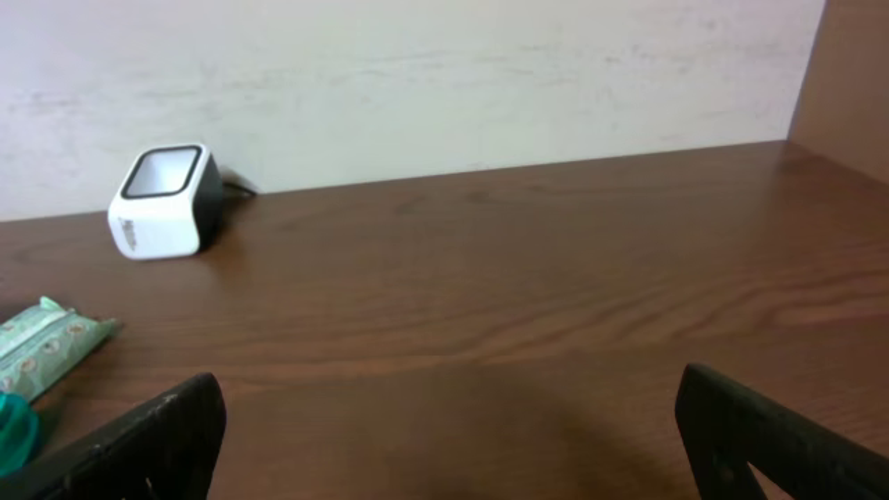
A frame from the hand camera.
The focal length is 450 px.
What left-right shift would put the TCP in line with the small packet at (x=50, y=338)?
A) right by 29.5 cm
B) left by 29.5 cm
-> B) left by 29.5 cm
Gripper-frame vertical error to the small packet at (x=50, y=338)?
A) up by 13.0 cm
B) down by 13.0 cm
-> B) down by 13.0 cm
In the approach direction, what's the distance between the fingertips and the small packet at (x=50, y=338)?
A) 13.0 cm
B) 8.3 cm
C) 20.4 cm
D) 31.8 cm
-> C) 20.4 cm
